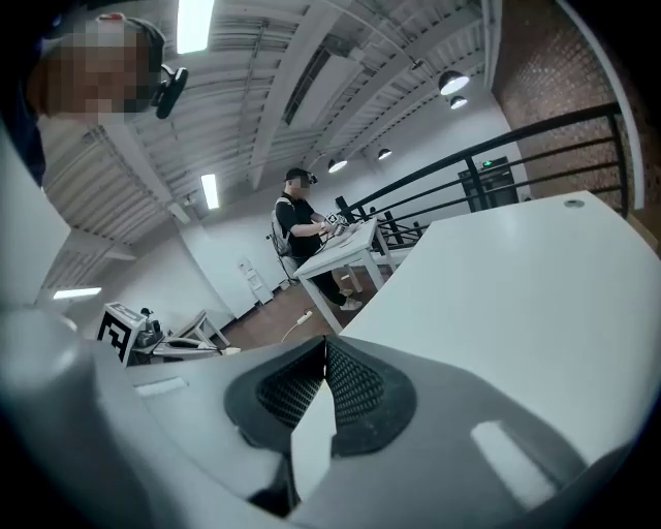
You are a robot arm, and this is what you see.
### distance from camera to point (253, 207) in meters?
3.68 m.

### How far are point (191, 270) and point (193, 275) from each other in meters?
0.13 m.

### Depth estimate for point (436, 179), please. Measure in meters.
3.88 m.

